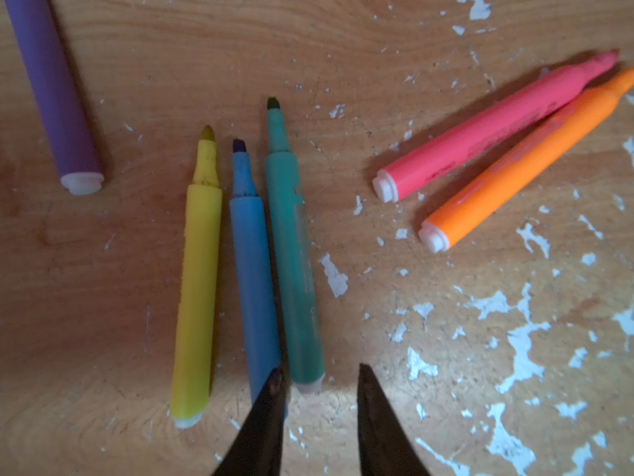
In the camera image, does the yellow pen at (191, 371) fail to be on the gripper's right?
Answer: yes
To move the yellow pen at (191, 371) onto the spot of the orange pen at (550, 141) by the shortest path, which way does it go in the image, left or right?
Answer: right
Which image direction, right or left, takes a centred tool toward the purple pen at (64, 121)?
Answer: left
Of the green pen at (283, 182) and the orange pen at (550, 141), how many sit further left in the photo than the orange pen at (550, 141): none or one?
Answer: one
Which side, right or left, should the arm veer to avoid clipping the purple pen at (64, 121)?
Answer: right
